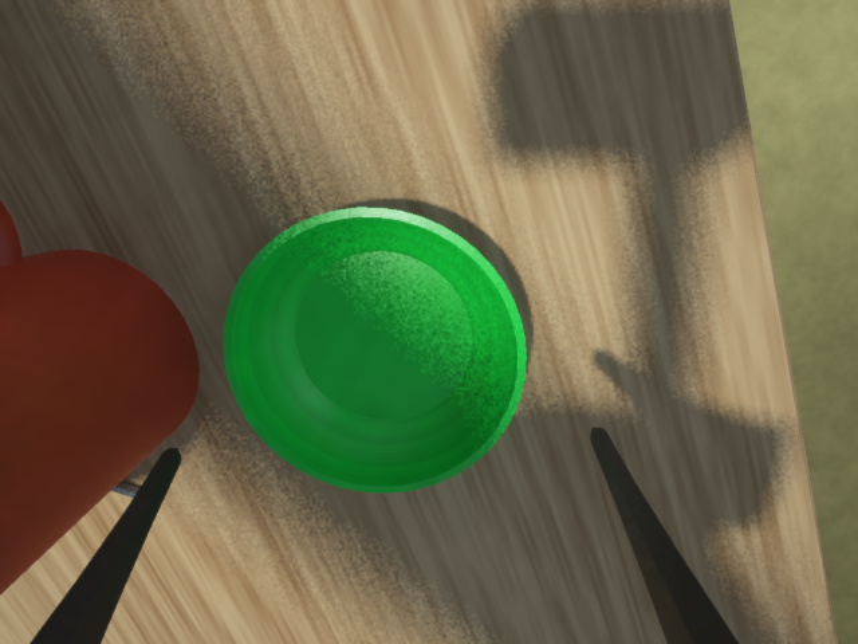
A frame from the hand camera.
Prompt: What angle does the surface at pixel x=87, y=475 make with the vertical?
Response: 0 deg.

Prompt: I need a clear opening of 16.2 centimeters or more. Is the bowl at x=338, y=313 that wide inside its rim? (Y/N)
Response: N.

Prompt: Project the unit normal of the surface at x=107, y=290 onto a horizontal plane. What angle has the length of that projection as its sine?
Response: 90 deg.

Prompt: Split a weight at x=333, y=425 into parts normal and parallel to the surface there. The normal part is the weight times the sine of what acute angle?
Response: 46 deg.

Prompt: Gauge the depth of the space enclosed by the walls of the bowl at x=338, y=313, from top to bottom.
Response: 2.2 centimeters.

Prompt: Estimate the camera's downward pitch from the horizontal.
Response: 72 deg.

